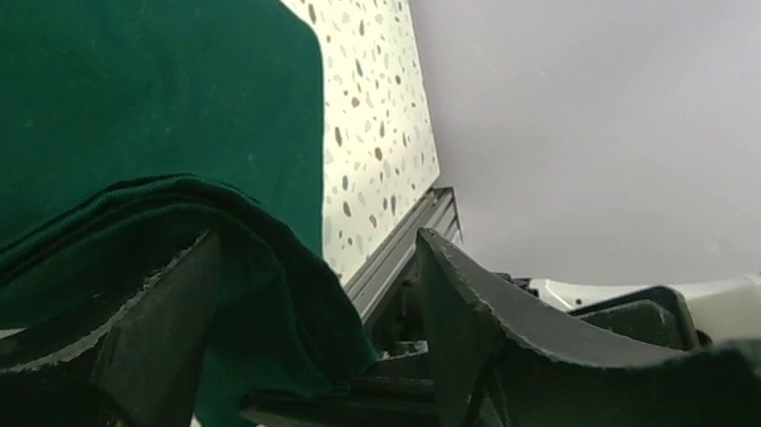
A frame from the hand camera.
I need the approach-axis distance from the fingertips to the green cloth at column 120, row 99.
Moving straight along its axis, the tool tip reaches the level of the green cloth after 74 millimetres.
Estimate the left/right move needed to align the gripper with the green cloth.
The left/right gap between the gripper fingers and the green cloth measures 83 millimetres left.
